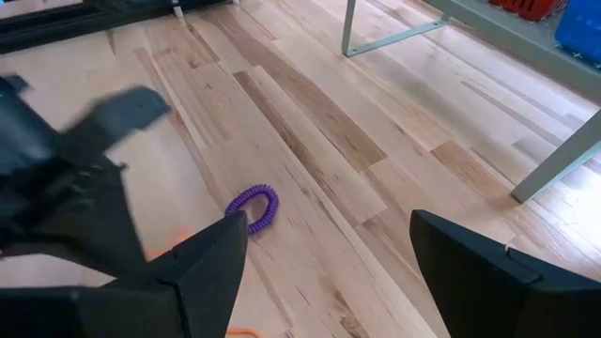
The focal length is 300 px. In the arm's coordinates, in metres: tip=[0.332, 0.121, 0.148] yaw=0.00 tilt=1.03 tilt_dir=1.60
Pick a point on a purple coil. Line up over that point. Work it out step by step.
Purple coil: pixel (259, 189)
Where the gripper would land: (330, 319)
Offset right in the image ≈ -0.064 m
Offset up in the image ≈ 0.115 m
Image right, in the arm's axes = (cos(yaw), sin(yaw)) = (cos(0.00), sin(0.00)) = (1.000, 0.000)
Image up, in the arm's axes = (-sin(yaw), cos(yaw)) = (0.000, 1.000)
Move = offset right * image right + offset up * image up = -0.064 * (1.000, 0.000) + 0.115 * (0.000, 1.000) = (-0.064, 0.115) m
Target = tip + move = (0.332, 0.121) + (-0.064, 0.115) = (0.268, 0.236) m
Length of the move = sqrt((-0.064)^2 + 0.115^2) = 0.132 m
Lined up already (within 0.02 m)? 0.132 >= 0.02, so no
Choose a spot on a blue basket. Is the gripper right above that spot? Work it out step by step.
Blue basket: pixel (578, 29)
Where the gripper would land: (330, 319)
Offset right in the image ≈ 0.178 m
Offset up in the image ≈ 0.152 m
Image right, in the arm's axes = (cos(yaw), sin(yaw)) = (cos(0.00), sin(0.00)) = (1.000, 0.000)
Image up, in the arm's axes = (-sin(yaw), cos(yaw)) = (0.000, 1.000)
Move = offset right * image right + offset up * image up = 0.178 * (1.000, 0.000) + 0.152 * (0.000, 1.000) = (0.178, 0.152) m
Target = tip + move = (0.332, 0.121) + (0.178, 0.152) = (0.510, 0.273) m
Length of the move = sqrt(0.178^2 + 0.152^2) = 0.234 m
Lined up (within 0.02 m)? 0.234 >= 0.02, so no
